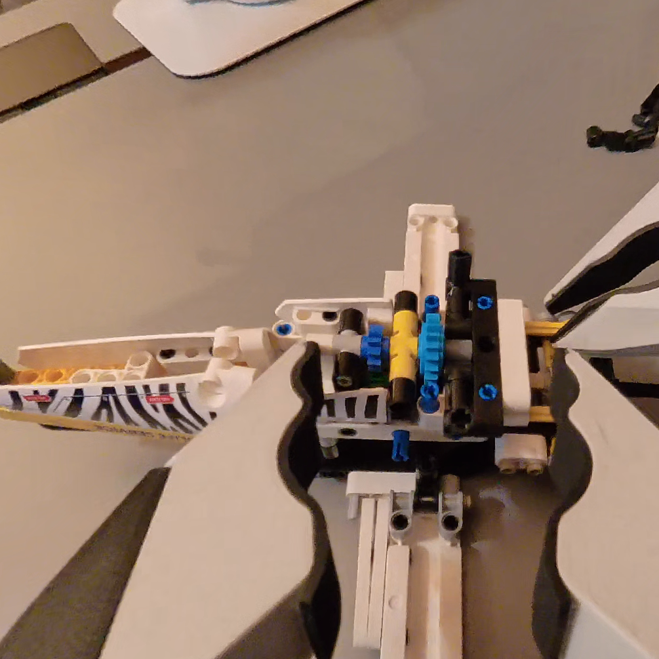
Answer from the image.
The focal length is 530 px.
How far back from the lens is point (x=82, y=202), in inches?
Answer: Looks like 14in.
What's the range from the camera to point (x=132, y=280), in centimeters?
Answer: Somewhere near 30cm.
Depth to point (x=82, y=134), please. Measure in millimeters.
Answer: Roughly 404mm.
